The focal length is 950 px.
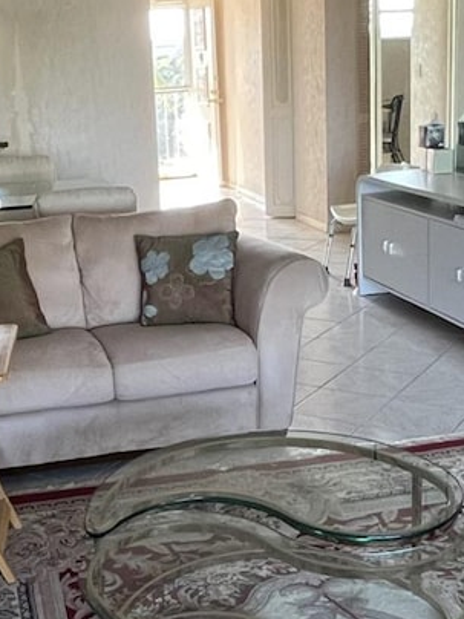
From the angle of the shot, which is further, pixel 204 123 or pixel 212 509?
pixel 204 123

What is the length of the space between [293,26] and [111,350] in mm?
5698

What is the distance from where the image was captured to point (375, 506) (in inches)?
104

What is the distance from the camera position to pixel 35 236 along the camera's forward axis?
390 cm

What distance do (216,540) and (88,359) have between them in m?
0.98

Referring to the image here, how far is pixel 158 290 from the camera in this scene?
3813 mm

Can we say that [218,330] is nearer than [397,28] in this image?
Yes

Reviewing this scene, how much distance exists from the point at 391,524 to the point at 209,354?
3.79 feet

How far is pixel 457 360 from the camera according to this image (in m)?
4.78

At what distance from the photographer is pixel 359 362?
483cm

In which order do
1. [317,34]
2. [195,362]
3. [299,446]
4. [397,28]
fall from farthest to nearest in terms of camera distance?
1. [317,34]
2. [397,28]
3. [195,362]
4. [299,446]

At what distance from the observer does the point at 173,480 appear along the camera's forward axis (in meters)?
2.80

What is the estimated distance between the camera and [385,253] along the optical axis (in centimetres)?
575

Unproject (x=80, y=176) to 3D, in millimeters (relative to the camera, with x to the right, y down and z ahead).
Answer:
(-1221, -1068, 7519)

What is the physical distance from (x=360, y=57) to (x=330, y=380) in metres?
4.12

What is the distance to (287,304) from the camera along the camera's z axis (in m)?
3.61

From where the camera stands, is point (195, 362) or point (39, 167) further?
point (39, 167)

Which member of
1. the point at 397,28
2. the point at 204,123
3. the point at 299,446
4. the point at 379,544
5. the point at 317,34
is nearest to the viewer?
the point at 379,544

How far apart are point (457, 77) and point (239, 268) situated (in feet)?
8.94

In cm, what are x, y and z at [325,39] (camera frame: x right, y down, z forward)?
(75, -220, 776)

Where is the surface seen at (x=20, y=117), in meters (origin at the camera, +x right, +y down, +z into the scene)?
(-1.66, -1.51, 7.28)

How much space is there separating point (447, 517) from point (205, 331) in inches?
54.9

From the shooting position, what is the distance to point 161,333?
12.0ft
